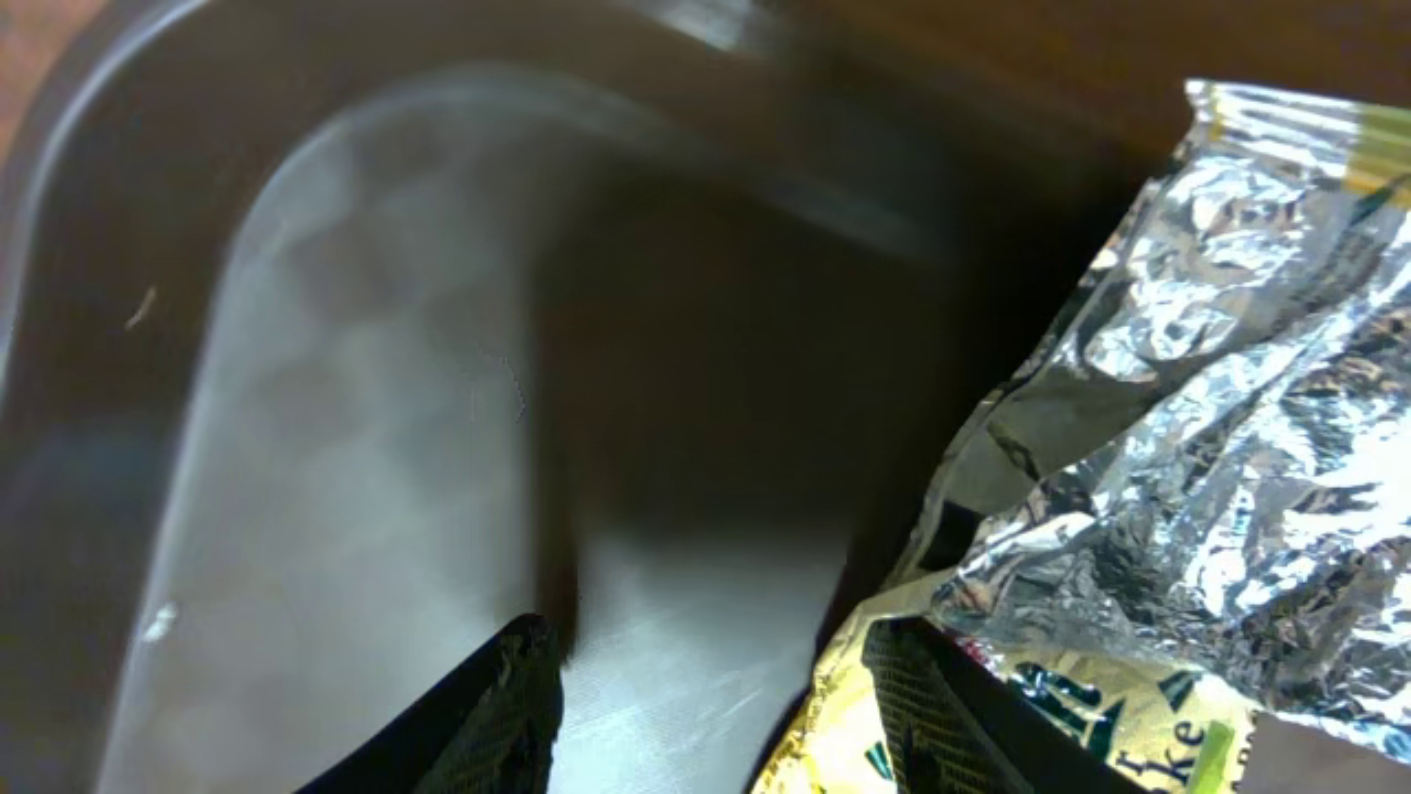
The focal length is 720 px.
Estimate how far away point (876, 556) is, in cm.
9.7
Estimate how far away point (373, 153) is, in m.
0.083
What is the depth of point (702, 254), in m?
0.087
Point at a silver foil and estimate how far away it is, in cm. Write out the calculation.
Location: (1182, 459)
Opposite edges: (1155, 660), (1318, 98)
Size in the image = sqrt((1318 - 1155)^2 + (660 - 98)^2) = 585 px
Physical size: about 6.2 cm
Distance from the camera = focal length * physical size / size in the image = 720 * 6.2 / 585 = 7.6 cm
